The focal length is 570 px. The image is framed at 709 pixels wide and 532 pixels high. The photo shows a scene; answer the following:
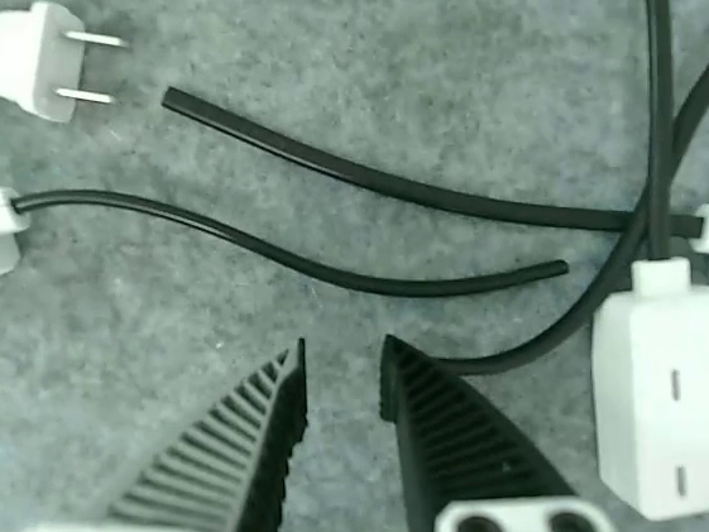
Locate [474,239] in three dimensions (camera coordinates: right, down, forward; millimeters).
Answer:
(30, -7, 143)

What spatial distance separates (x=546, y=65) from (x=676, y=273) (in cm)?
6.0

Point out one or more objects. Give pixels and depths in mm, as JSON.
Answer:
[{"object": "loose two-prong plug", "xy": [20, 57], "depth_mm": 126}, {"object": "outlet socket", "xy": [665, 397], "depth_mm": 124}]

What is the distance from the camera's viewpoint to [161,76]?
0.140 meters

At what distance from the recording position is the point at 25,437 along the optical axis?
14.1 cm

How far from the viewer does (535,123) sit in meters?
0.143

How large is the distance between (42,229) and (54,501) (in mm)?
66

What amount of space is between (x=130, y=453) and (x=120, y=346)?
0.026 meters

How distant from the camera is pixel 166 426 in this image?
0.467 feet

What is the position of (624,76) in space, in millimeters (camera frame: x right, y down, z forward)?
(69, -48, 143)

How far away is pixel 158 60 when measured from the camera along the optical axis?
0.140m

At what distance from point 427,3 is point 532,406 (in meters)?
0.105

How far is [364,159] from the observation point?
0.467 ft

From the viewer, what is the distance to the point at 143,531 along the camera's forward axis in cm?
7.5

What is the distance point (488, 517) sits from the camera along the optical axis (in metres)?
0.075
